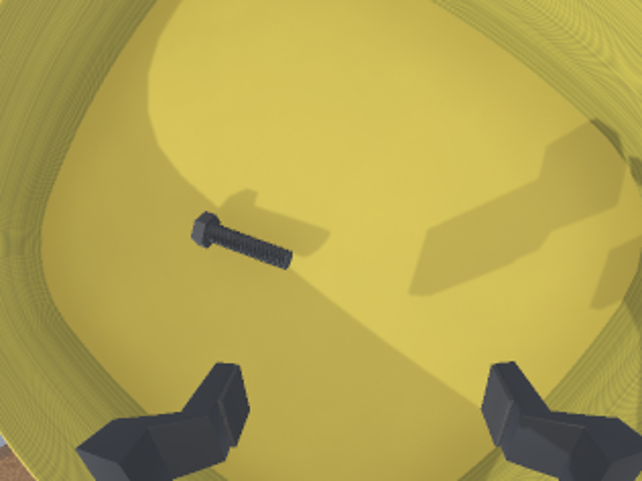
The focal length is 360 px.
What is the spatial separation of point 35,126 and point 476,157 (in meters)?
0.204

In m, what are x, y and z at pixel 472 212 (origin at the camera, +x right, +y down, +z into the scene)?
(0.055, -0.010, 0.122)

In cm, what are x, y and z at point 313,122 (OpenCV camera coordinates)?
(-0.3, -4.5, 13.2)

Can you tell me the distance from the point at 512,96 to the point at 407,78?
1.64 inches

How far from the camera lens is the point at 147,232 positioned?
0.154 meters

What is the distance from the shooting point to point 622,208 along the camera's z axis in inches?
4.21

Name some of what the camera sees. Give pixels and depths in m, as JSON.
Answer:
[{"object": "bin", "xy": [401, 169], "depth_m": 0.127}, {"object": "bolt", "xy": [238, 242], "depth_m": 0.133}]

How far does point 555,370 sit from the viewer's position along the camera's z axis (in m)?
0.119

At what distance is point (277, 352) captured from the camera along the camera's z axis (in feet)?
0.472

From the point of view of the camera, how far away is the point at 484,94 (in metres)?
0.117

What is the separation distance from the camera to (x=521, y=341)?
0.398ft

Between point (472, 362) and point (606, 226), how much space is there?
0.078 m

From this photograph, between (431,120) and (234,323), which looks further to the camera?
(234,323)

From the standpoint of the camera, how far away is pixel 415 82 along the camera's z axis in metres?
0.122

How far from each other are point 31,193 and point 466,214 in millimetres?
221

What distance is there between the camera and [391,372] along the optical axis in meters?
0.134

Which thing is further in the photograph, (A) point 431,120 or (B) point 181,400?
(B) point 181,400
